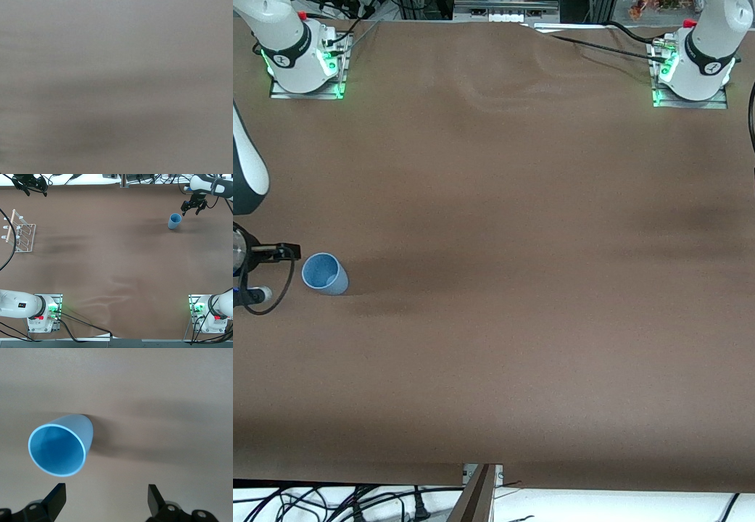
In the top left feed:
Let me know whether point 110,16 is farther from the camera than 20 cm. Yes
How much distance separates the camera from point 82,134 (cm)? Its depth is about 55.9 cm.
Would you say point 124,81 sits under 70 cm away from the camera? Yes
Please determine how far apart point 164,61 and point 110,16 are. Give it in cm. Around 11.5 cm, point to point.
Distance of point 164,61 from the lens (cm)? Depth: 52.7 cm.
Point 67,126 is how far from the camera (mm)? I'd say 555 mm.
